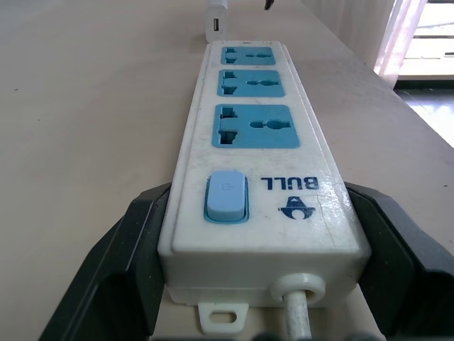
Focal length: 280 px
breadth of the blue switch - 0.4 inches
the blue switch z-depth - 3.2 inches
